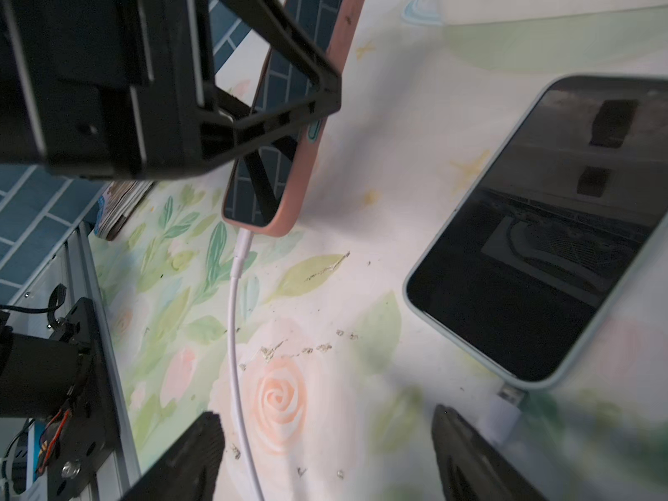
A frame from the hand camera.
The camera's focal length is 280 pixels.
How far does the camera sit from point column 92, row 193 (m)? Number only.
0.457

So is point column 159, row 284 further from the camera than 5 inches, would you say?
Yep.

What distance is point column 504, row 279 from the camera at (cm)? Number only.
13.4

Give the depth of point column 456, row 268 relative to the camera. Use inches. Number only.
5.7

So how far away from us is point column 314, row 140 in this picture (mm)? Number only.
145

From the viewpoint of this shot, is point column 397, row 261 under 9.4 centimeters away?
Nope.

